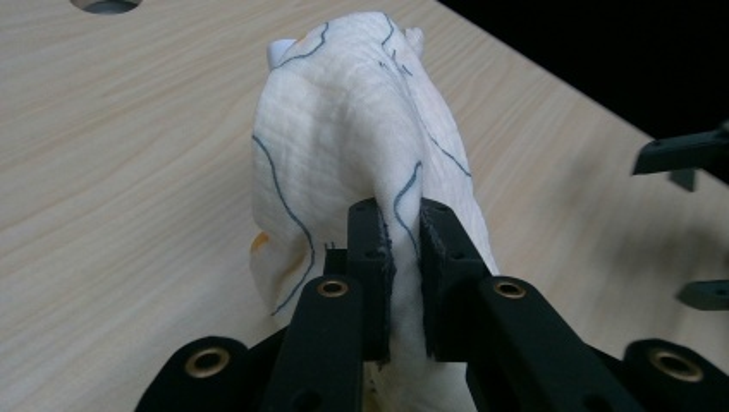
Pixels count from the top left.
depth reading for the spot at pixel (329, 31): 123 mm
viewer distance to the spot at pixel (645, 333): 224 mm
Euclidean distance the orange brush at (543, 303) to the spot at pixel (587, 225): not in view
